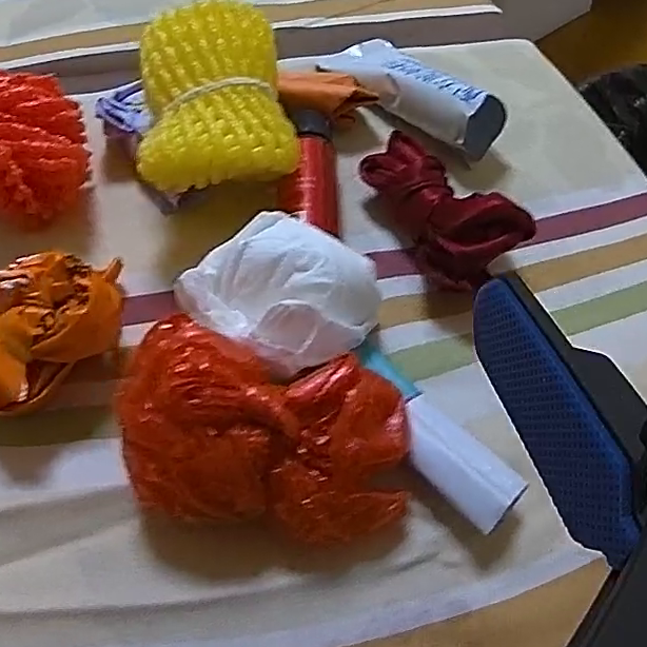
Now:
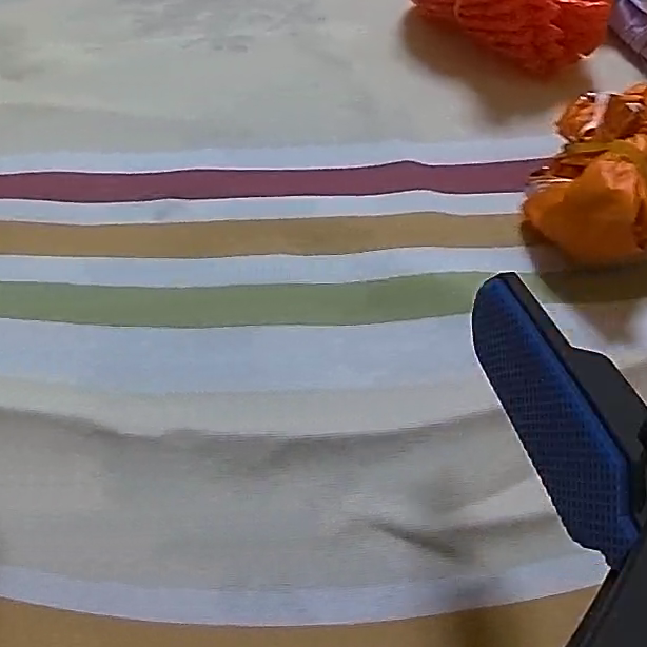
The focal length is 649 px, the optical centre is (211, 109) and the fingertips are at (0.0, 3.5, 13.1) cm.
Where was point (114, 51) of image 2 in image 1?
out of view
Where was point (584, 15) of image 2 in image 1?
[51, 172]
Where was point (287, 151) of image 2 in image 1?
out of view
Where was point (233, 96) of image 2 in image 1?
out of view
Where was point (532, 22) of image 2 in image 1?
[3, 185]
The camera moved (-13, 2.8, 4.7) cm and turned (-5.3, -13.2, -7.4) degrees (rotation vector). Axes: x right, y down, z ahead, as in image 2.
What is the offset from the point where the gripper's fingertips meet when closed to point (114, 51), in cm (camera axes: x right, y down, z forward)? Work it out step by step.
Match in image 1: out of view, so can't triangulate
Depth ≈ 24.8 cm
Right of the camera = (x − centre x) × depth / focal length = (114 − 211) × 24.8 / 649 = -3.7 cm
Down from the camera = (y − centre y) × depth / focal length = (51 − 109) × 24.8 / 649 = -2.2 cm
Offset = (right, down, depth) − fingertips = (-3.7, -2.2, 24.8) − (0.0, 3.5, 13.1) = (-3.7, -5.7, 11.7) cm
Would closing now pinch that exact spot? no
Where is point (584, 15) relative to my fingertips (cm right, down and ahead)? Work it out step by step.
Match in image 1: (51, 172)
Lens distortion: too large to triangulate
Depth ≈ 19.0 cm
Right of the camera ≈ 12.5 cm
Down from the camera ≈ -3.2 cm
Offset = (right, down, depth) − fingertips = (12.5, -3.2, 19.0) − (0.0, 3.5, 13.1) = (12.5, -6.7, 5.9) cm
Would closing now pinch that exact spot? no
